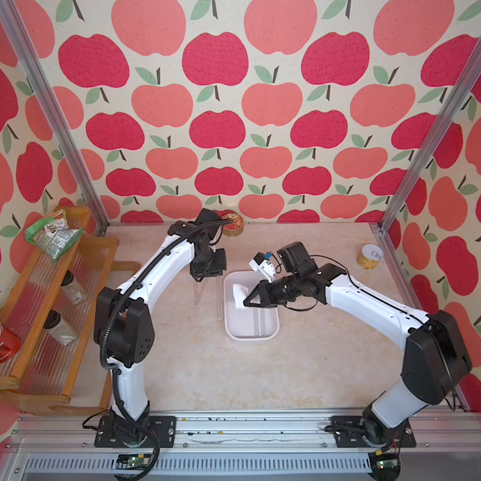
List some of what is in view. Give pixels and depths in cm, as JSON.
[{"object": "yellow white can", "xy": [370, 255], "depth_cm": 105.7}, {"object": "green snack bag", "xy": [52, 234], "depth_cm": 74.3}, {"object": "aluminium base rail", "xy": [234, 447], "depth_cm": 74.3}, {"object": "wooden shelf rack", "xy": [41, 311], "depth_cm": 65.6}]
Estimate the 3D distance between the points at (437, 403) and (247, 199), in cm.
88.4
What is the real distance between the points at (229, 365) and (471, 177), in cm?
87.4
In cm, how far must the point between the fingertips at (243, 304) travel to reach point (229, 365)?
20.6
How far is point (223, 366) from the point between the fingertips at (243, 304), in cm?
21.1
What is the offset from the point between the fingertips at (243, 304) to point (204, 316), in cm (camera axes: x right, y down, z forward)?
-12.1, 6.8, 16.0
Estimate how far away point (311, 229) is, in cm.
122.5
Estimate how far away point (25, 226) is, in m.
0.778
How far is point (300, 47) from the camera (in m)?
0.803
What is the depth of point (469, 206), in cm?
82.8
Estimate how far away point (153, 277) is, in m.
0.540
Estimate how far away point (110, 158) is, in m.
1.035
